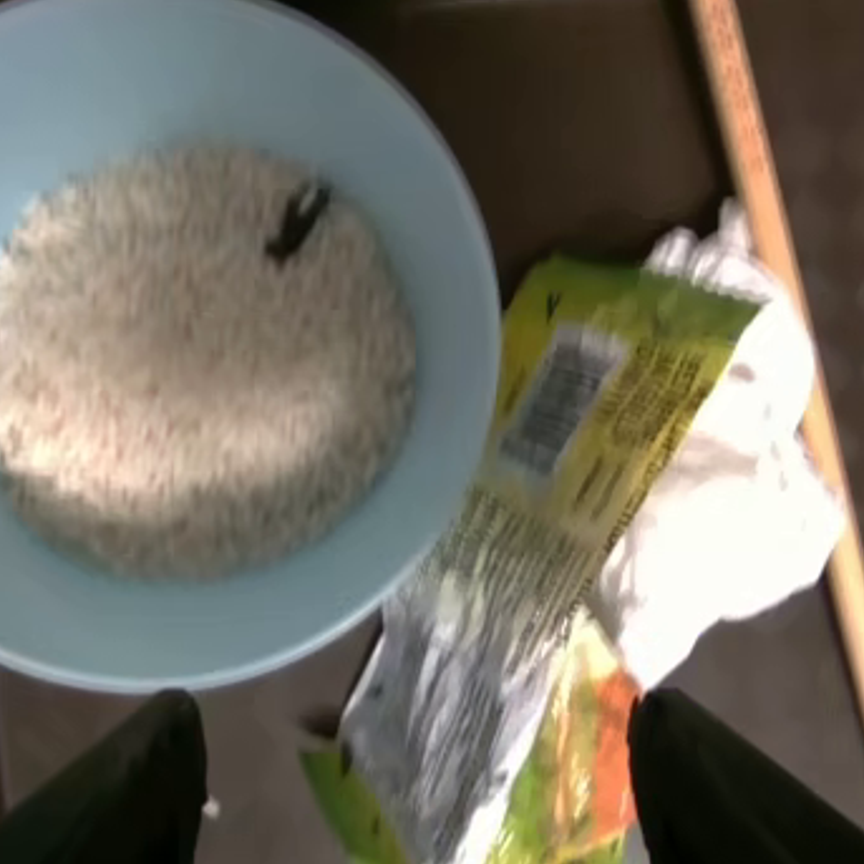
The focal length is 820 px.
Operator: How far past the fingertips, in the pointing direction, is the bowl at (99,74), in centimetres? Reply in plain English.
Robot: Looking down the gripper's axis, the fingertips are behind the bowl at (99,74) by 9.8 centimetres.
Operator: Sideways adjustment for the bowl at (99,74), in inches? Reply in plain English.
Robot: The left/right gap between the gripper fingers and the bowl at (99,74) measures 2.4 inches left.
